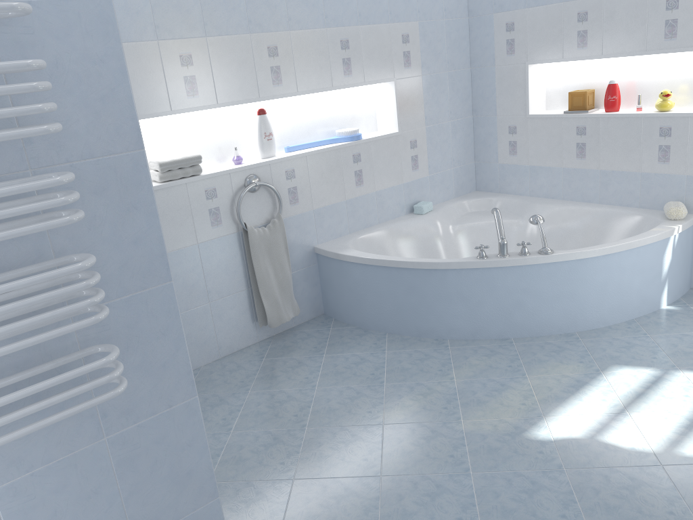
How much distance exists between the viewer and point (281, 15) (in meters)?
3.21

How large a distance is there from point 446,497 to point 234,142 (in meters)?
2.19

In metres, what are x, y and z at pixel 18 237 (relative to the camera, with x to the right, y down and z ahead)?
(-0.70, -0.05, 1.27)

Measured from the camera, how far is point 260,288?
10.9 ft

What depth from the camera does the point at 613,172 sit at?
3669 mm

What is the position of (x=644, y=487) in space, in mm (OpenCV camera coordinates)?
(1011, 772, 2035)

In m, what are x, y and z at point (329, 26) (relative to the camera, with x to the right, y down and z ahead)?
(-0.09, -1.33, 3.41)

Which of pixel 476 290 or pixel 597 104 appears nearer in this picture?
pixel 476 290

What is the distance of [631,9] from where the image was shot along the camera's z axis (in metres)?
3.33

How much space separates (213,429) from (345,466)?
682 millimetres

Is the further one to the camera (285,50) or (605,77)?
(605,77)

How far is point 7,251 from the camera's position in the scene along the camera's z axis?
1.27 meters

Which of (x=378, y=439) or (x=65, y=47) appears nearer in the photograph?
(x=65, y=47)

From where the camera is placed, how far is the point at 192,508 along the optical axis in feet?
5.49

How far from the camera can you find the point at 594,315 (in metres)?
3.14

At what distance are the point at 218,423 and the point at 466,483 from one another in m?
1.15

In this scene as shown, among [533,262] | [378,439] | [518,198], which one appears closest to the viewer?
[378,439]

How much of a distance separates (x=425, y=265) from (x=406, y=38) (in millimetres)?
1586

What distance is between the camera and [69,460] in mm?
1428

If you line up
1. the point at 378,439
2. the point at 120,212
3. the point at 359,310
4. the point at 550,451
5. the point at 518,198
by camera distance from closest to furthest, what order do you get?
the point at 120,212
the point at 550,451
the point at 378,439
the point at 359,310
the point at 518,198

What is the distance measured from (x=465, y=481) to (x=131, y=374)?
1284mm

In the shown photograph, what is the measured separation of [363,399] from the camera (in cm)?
276

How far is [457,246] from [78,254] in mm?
3004
